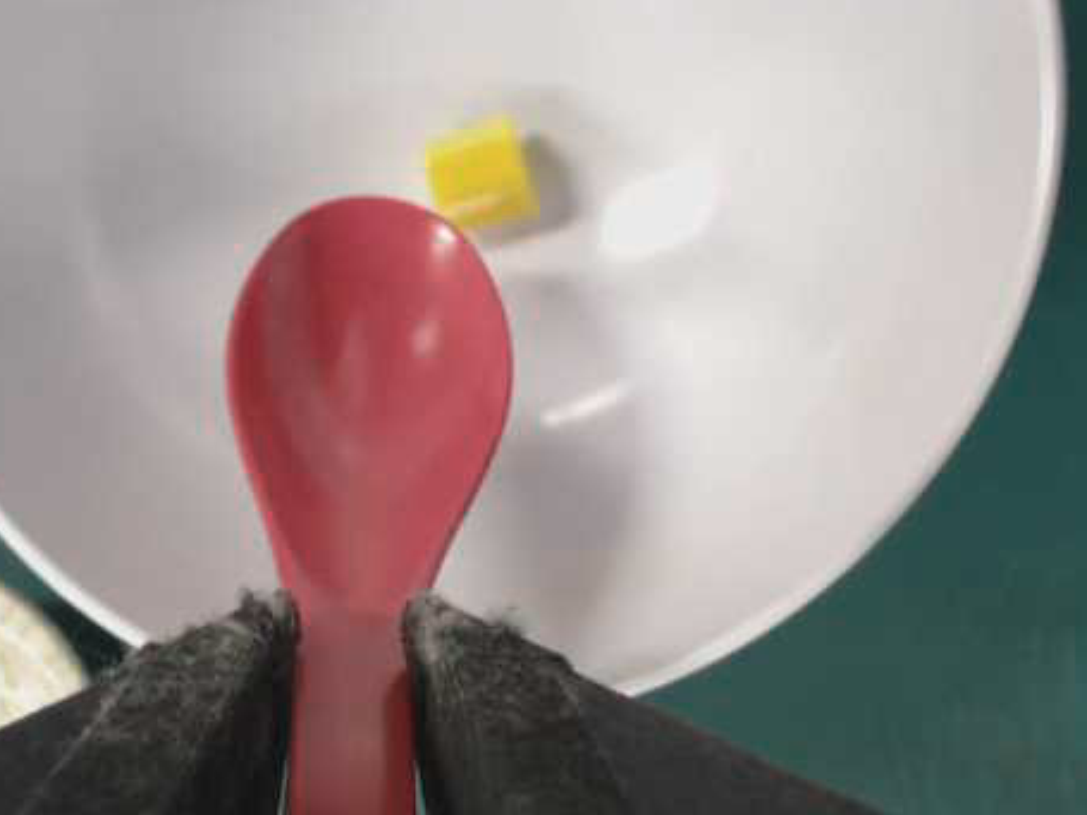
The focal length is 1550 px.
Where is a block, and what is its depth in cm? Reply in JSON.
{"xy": [481, 168], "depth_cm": 23.3}
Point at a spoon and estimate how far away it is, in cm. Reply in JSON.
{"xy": [371, 383], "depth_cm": 18.7}
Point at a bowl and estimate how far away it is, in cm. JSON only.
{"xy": [818, 338], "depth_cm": 21.7}
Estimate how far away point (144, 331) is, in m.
0.240
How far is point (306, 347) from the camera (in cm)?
19.0
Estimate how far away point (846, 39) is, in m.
0.221
